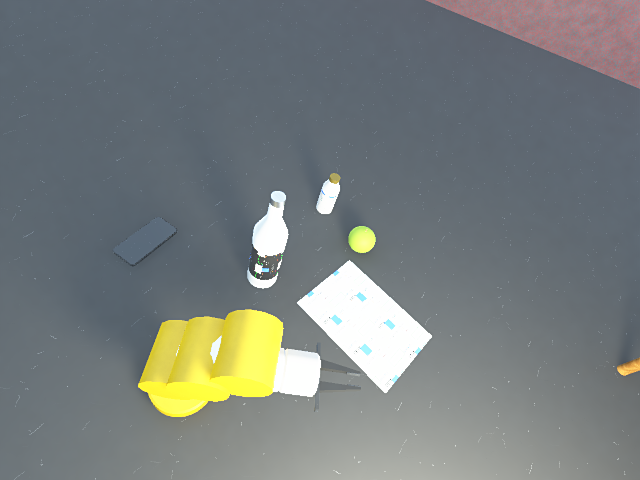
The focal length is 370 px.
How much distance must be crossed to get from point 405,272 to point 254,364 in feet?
2.094

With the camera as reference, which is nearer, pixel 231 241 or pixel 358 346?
pixel 358 346

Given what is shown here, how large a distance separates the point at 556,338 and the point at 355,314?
598 mm

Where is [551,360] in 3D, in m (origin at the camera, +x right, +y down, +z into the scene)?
(0.629, 0.328, 1.014)

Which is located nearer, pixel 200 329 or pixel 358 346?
pixel 200 329

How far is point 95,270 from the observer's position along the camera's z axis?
0.870 m

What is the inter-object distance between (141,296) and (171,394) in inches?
11.85

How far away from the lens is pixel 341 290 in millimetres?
992

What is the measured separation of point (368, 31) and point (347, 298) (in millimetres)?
1632

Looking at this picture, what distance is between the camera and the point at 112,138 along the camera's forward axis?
112.5 centimetres

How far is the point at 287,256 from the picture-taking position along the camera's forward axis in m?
1.017

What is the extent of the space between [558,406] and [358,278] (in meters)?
0.591

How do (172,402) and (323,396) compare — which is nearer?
(172,402)

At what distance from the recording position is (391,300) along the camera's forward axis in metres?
1.010

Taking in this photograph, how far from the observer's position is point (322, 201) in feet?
3.622

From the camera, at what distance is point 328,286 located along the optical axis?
38.99 inches

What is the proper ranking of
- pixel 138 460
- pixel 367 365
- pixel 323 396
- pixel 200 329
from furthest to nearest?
pixel 367 365
pixel 323 396
pixel 138 460
pixel 200 329

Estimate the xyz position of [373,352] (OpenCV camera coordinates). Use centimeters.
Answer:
(13.0, 27.4, 90.8)

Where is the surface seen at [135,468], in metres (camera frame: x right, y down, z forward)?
(-0.332, 0.411, 0.670)

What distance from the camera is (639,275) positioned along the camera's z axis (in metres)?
1.311

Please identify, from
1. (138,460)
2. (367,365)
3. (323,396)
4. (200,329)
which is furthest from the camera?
(367,365)

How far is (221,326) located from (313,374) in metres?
0.171

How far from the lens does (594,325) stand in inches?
44.27
